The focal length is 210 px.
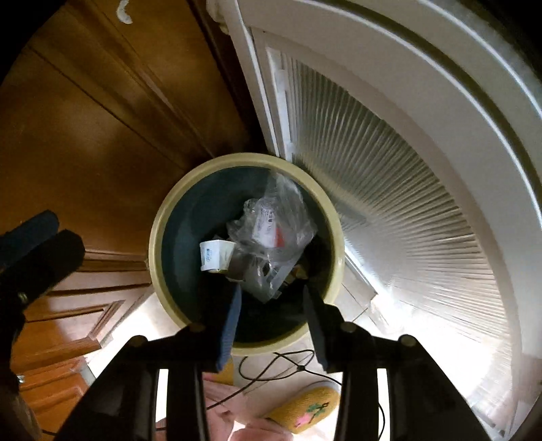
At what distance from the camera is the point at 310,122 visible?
0.438 feet

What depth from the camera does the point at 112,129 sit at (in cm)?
12.3

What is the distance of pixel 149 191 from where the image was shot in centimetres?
22.7

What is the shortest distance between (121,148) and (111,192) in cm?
5.8

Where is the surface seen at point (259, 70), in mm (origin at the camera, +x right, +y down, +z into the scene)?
(-8, -106, 105)

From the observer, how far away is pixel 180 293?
260mm

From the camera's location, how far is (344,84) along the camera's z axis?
0.06 meters

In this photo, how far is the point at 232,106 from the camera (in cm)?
19.8

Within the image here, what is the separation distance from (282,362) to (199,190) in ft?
1.38

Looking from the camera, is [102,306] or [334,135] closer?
[334,135]

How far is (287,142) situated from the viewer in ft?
0.63

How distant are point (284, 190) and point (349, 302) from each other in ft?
1.04

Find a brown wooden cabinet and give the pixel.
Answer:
(84, 135)

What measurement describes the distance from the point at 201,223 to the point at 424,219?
0.30 m

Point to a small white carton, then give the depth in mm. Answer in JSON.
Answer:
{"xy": [216, 255], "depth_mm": 322}

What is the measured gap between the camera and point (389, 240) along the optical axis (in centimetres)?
16.2

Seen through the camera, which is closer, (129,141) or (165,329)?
(129,141)

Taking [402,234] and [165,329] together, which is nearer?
[402,234]

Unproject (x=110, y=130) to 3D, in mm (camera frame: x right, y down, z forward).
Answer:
(-138, -89, 122)

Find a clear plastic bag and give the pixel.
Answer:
(274, 231)
